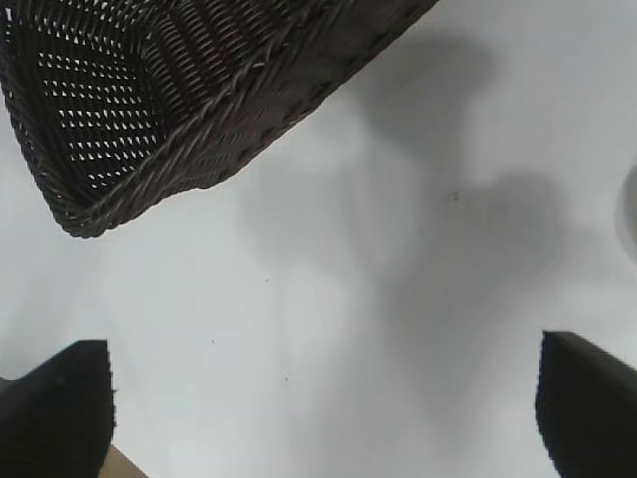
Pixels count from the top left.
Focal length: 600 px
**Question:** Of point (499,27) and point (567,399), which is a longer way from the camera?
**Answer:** point (499,27)

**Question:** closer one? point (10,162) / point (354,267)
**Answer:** The nearer one is point (354,267).

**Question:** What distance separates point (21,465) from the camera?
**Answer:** The camera is 9.0 centimetres from point (21,465).

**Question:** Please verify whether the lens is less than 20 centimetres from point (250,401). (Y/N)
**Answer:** N

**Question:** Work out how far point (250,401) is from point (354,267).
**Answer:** Looks like 10.4 centimetres.

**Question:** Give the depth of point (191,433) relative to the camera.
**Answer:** The camera is 37.8 centimetres from point (191,433).

